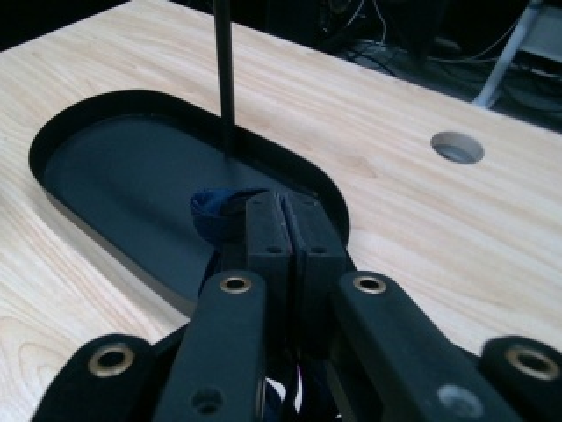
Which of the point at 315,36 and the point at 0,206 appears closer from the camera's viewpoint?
the point at 0,206

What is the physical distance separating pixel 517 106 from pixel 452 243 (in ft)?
5.29

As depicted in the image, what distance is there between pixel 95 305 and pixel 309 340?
0.22 metres

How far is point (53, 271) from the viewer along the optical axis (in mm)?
269

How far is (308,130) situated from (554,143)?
0.24 meters

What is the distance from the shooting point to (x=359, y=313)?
0.07 m

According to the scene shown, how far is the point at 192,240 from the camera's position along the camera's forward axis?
29.2 cm

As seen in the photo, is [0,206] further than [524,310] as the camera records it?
Yes

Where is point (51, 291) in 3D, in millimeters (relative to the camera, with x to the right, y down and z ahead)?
(-163, 57, 258)

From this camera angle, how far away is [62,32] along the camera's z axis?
0.52 m

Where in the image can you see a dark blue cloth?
[222,211]

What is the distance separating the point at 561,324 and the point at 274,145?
0.24 meters

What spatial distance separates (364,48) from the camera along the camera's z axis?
1863 mm

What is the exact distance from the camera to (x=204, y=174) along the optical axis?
341 millimetres

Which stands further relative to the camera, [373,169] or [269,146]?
[373,169]

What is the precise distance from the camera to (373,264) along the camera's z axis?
29.0 cm

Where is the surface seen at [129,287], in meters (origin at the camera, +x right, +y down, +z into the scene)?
(-0.109, 0.055, 0.264)

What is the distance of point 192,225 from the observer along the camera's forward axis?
30.1cm
